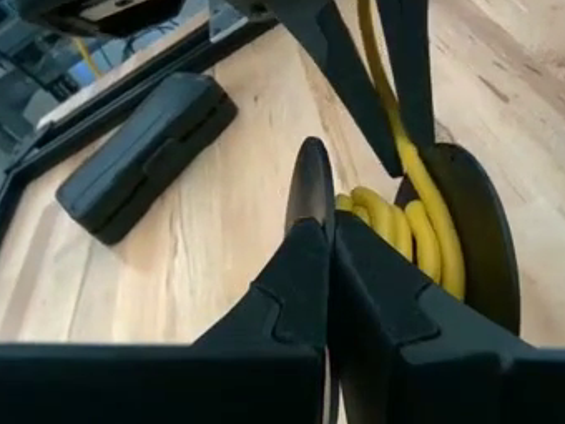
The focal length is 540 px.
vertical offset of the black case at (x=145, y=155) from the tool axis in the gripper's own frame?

Down by 94 mm

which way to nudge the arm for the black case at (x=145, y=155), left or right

Left

